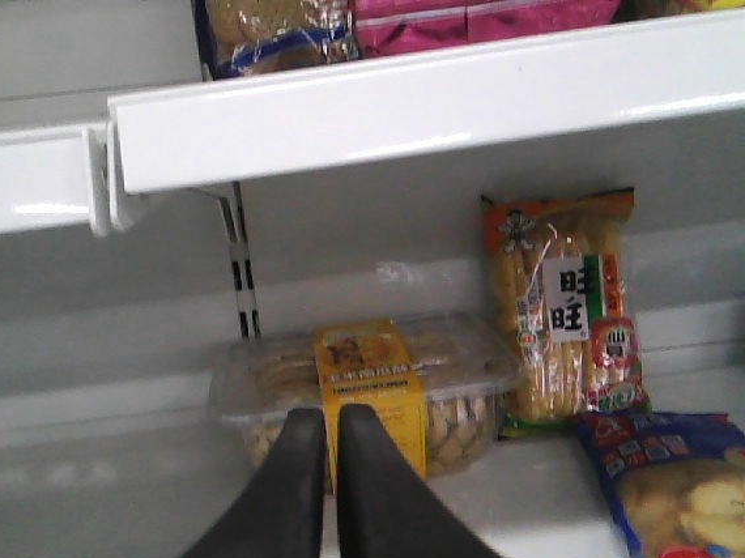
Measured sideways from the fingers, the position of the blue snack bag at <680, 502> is 22 cm to the right.
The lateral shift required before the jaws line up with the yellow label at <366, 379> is 3 cm to the right.
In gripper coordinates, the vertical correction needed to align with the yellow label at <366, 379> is 16 cm down.
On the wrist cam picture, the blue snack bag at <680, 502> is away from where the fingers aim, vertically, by 20 cm down.
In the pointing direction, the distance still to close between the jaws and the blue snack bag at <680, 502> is 23 cm.
